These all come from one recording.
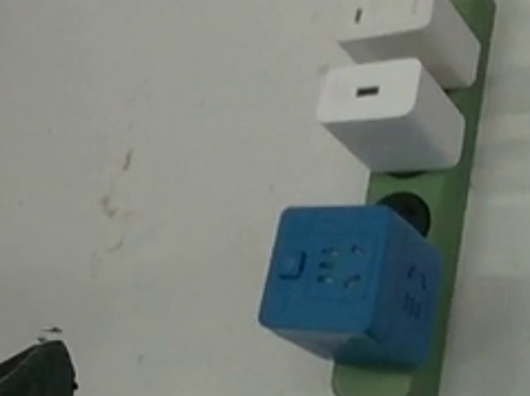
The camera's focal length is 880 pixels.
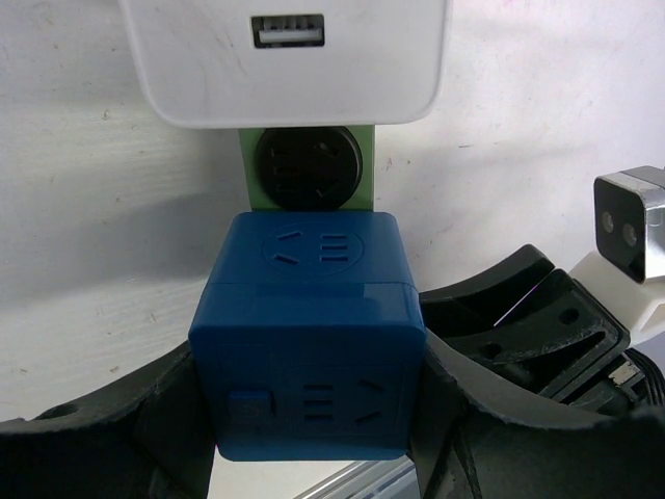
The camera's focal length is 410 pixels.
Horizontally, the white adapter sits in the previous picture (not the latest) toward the right.
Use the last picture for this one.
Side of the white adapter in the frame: left.
